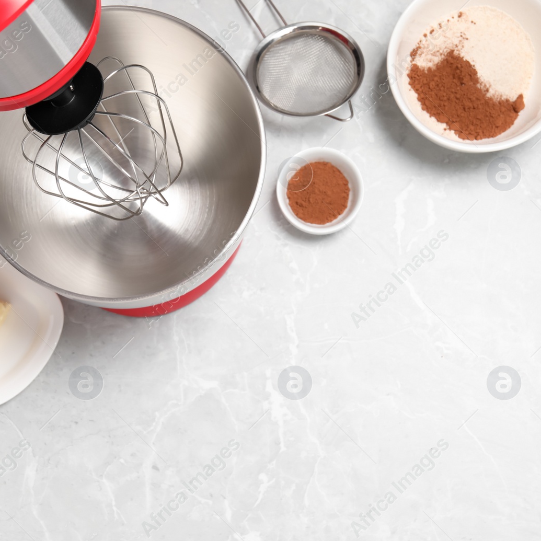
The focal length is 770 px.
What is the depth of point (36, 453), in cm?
69.7
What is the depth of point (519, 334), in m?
0.709
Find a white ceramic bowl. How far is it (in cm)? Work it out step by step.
Position in the image: (338, 164)
Opposite edges: (287, 160), (356, 216)
Apparent size = sqrt((356 - 287)^2 + (216 - 160)^2) = 89 px
True size: about 8.0 cm
Distance from the camera = focal length * true size / apparent size = 770 * 8.0 / 89 = 69.2 cm
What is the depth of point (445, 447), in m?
0.702
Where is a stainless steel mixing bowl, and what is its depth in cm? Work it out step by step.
Position in the image: (160, 230)
Opposite edges: (17, 267), (248, 87)
Apparent size = sqrt((248 - 17)^2 + (267 - 87)^2) = 293 px
True size: about 23.9 cm
Distance from the camera = focal length * true size / apparent size = 770 * 23.9 / 293 = 62.8 cm
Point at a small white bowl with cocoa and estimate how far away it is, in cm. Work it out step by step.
Position in the image: (320, 191)
Opposite edges: (281, 165), (356, 213)
Apparent size = sqrt((356 - 281)^2 + (213 - 165)^2) = 89 px
True size: about 7.9 cm
Distance from the camera = focal length * true size / apparent size = 770 * 7.9 / 89 = 68.3 cm
